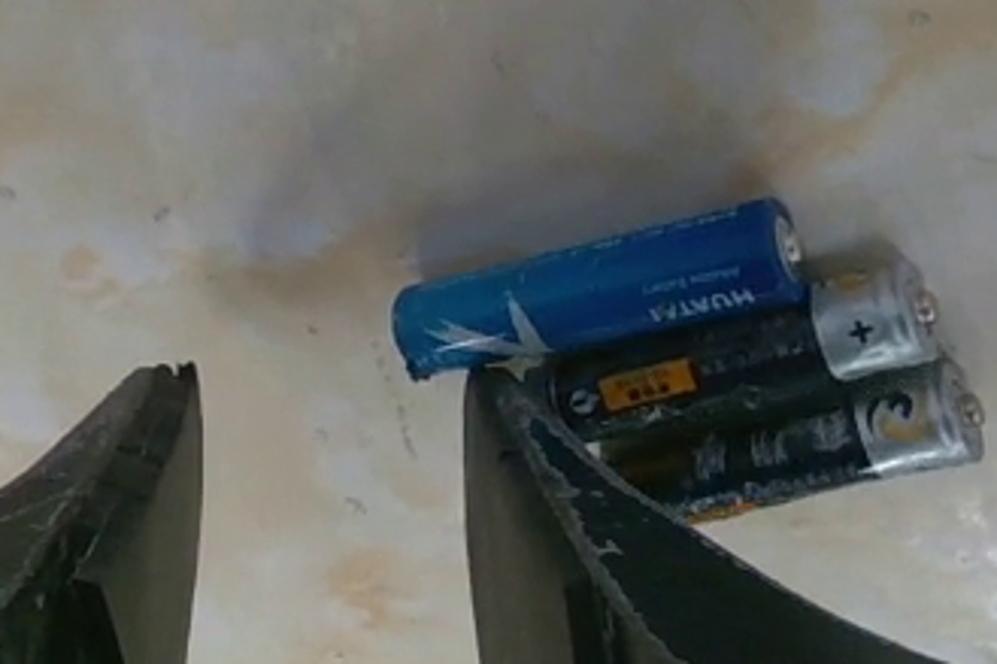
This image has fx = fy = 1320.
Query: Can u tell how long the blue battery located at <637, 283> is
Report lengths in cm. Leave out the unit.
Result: 4
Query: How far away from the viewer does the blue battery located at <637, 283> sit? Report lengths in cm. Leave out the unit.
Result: 13
